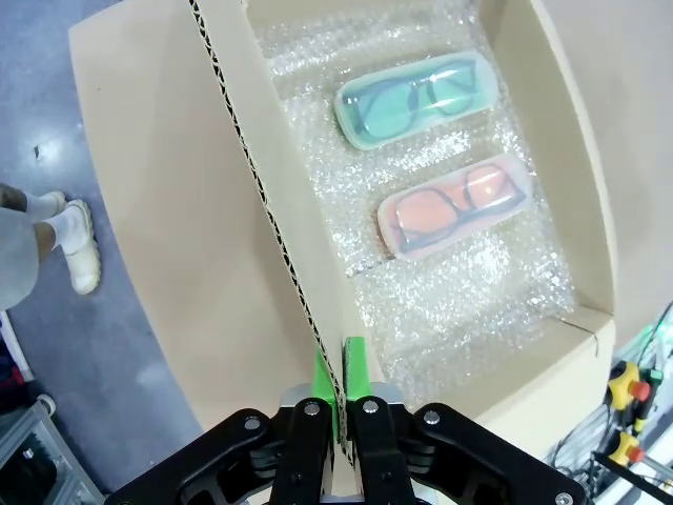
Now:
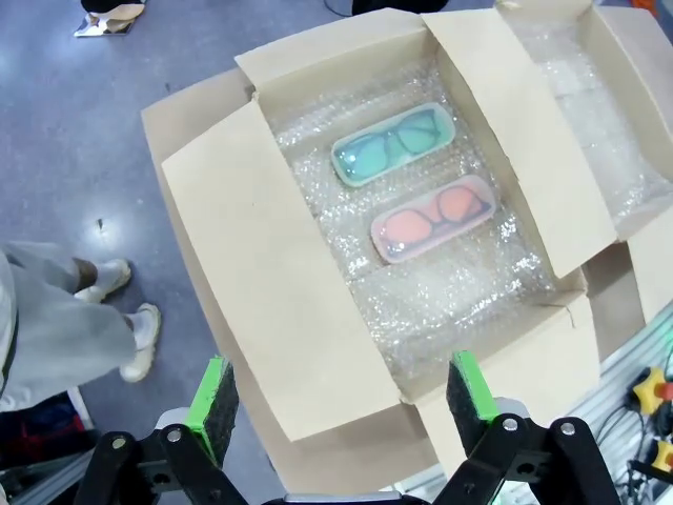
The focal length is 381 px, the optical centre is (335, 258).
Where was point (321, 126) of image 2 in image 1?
[322, 56]
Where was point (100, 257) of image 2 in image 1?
[36, 189]
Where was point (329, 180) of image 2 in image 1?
[328, 134]
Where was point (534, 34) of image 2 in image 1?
out of view
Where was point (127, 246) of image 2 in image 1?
[64, 176]
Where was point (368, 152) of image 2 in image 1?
[387, 103]
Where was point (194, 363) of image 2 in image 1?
[135, 308]
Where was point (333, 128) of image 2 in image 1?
[339, 62]
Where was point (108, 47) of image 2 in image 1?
out of view
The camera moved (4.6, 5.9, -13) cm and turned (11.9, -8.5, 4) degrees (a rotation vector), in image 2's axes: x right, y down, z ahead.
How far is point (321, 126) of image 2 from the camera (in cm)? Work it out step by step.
In image 1: (322, 56)
Lens distortion: too large to triangulate
Depth by eye ≈ 47.6 cm
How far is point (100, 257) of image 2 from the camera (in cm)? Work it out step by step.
In image 1: (36, 189)
Lens distortion: too large to triangulate
Depth by eye ≈ 126.7 cm
